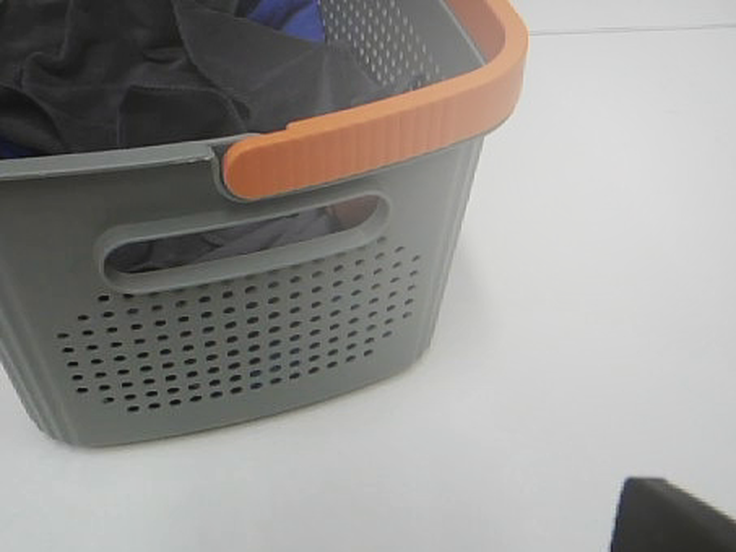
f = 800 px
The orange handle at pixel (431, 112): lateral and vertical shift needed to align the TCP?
54 mm to the right; 41 mm up
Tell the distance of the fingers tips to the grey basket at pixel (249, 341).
~257 mm
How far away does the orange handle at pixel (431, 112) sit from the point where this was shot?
~299 mm
